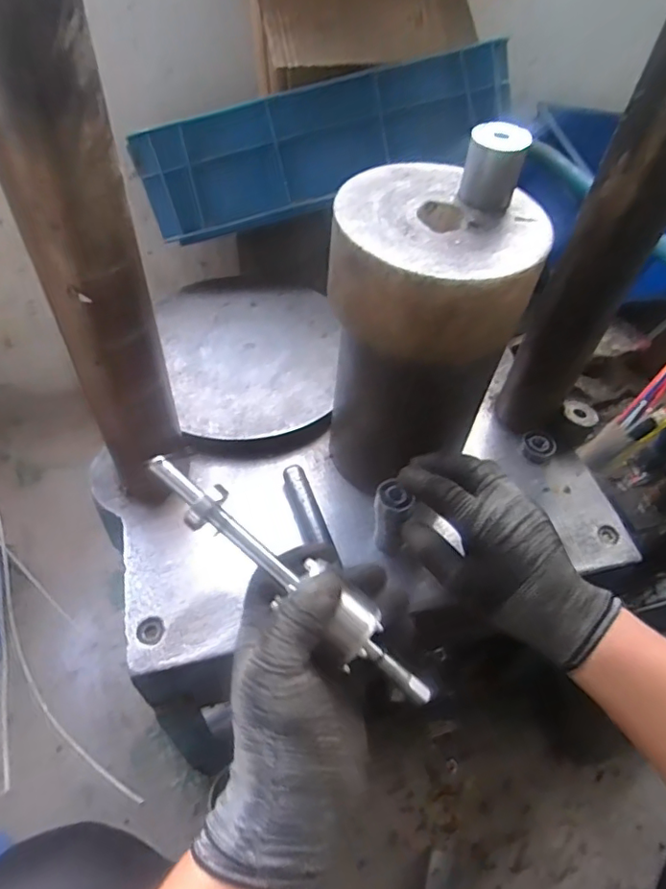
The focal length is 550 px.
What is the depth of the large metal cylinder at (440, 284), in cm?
44.8
